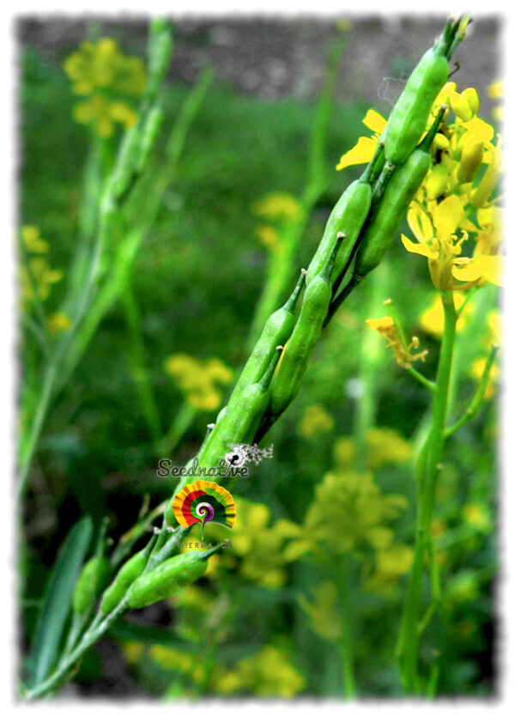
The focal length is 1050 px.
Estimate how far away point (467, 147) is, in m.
0.113
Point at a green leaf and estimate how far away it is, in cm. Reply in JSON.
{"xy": [58, 599], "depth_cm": 14.1}
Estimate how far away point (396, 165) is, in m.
0.105
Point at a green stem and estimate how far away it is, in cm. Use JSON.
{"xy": [425, 508], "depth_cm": 12.5}
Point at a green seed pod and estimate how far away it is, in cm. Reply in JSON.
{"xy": [302, 337], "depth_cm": 10.6}
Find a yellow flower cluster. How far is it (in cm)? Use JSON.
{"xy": [451, 194], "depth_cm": 11.6}
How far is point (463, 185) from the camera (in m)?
0.115
